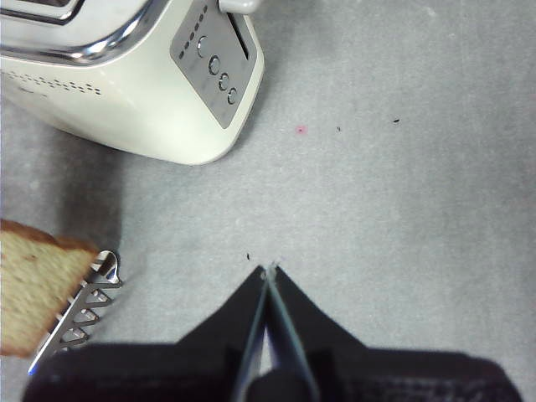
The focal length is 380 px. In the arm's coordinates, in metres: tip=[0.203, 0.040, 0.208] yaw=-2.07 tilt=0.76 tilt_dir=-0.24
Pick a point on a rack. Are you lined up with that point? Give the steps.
Rack: at (85, 313)
Spot straight below the gripper: (327, 312)
Gap right in the image ≈ -0.226 m
Gap up in the image ≈ 0.000 m
Image right, in the arm's axes = (cos(yaw), sin(yaw)) = (cos(-2.07), sin(-2.07)) = (-0.479, -0.878)
Image up, in the arm's axes = (-sin(yaw), cos(yaw)) = (0.878, -0.479)
Move = gap right × image right + gap up × image up = -0.226 × (-0.479, -0.878) + 0.000 × (0.878, -0.479) = (0.108, 0.198) m
New position = tip + move = (0.203, 0.040) + (0.108, 0.198) = (0.311, 0.238) m
Distance to move = √(0.108² + 0.198²) = 0.226 m
Lined up (within 0.02 m)? 0.226 ≥ 0.02, so no
